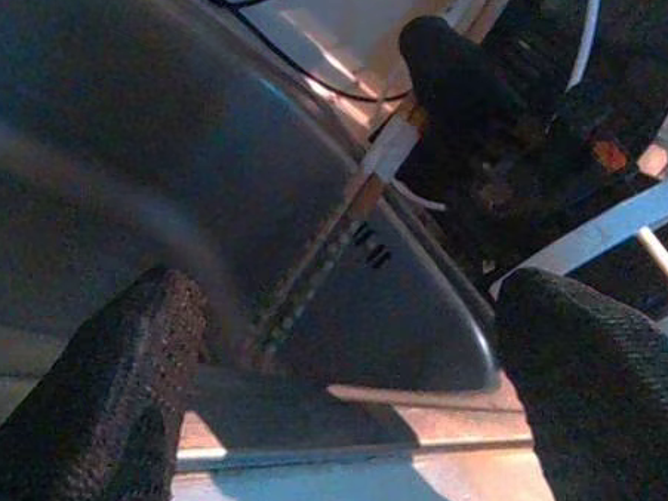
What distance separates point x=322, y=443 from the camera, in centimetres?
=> 16.3 cm
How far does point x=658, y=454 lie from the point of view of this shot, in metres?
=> 0.065 m
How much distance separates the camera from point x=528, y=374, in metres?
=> 0.093 m
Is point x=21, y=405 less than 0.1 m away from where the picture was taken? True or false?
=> true
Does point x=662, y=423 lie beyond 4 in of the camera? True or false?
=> false
